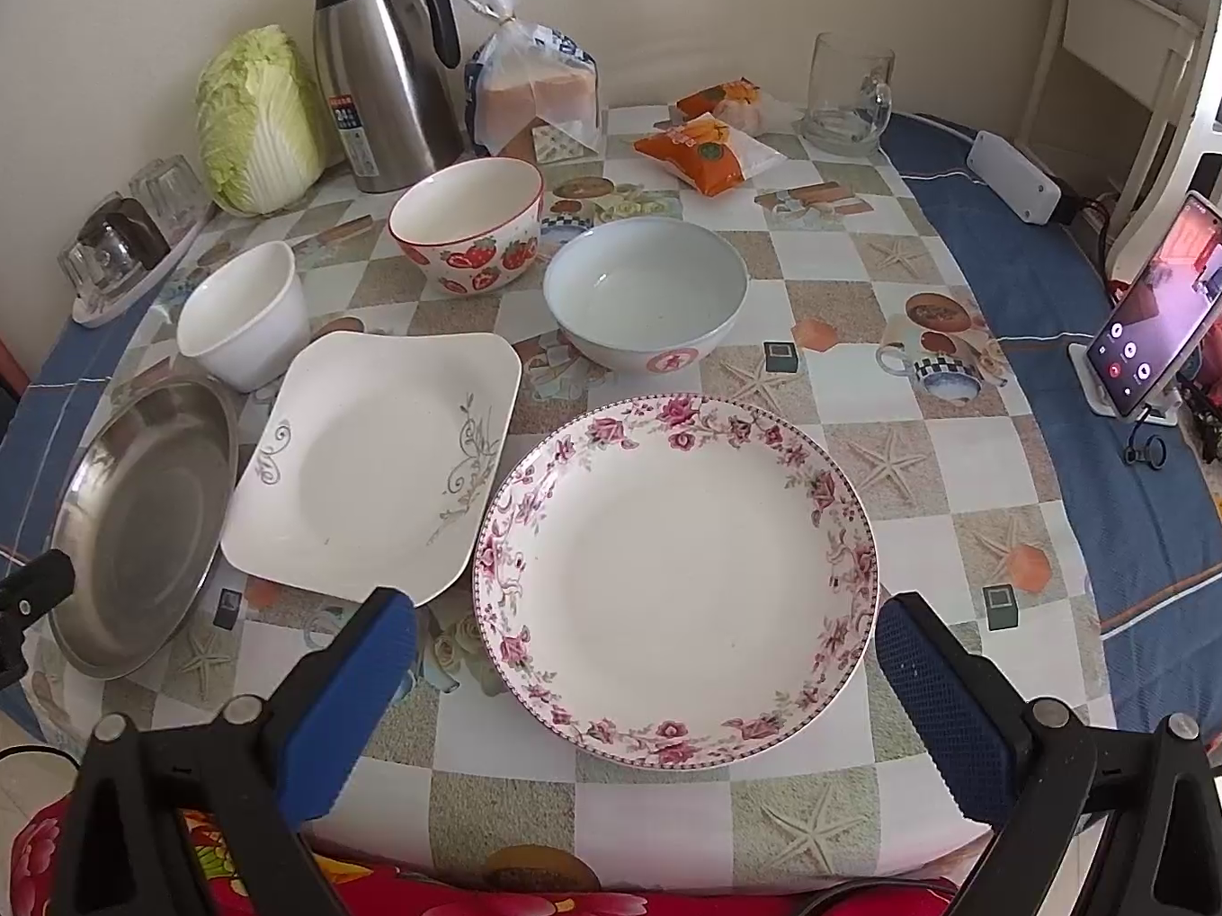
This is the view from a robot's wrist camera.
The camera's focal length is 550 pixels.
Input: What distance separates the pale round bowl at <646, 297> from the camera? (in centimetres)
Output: 34.1 cm
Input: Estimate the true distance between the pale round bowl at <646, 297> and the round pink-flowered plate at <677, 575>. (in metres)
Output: 0.174 m
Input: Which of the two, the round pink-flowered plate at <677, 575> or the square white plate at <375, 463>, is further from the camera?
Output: the square white plate
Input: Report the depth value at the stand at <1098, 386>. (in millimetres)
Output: 306 mm
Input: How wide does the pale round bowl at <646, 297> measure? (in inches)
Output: 4.5 in
